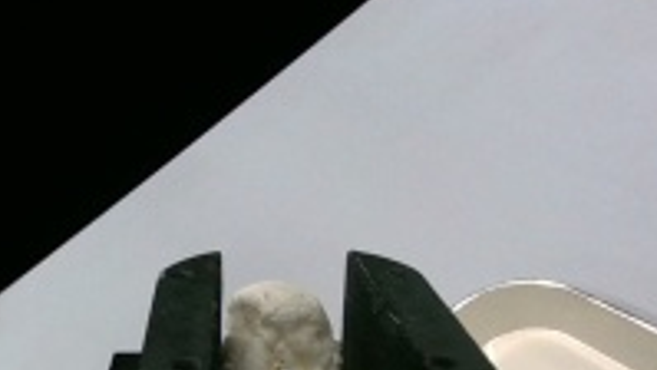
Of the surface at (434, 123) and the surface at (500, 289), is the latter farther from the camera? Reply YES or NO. NO
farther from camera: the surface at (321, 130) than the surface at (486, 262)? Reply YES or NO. YES
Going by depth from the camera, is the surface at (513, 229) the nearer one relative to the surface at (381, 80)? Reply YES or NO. YES
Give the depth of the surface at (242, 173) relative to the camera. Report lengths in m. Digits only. 0.459
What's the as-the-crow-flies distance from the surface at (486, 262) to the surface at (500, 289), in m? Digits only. 0.035
